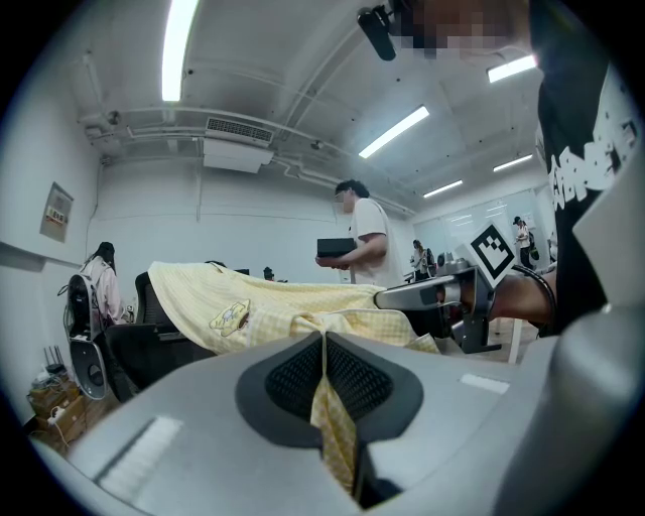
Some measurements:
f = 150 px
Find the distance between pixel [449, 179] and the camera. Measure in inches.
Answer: 153.0 in
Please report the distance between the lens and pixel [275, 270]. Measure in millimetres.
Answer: 2408 mm
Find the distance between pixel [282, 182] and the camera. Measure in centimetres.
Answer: 267.2 cm
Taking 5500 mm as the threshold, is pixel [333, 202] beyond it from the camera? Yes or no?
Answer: No
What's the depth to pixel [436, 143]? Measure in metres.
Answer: 2.641 m
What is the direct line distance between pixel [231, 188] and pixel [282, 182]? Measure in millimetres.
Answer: 957 mm
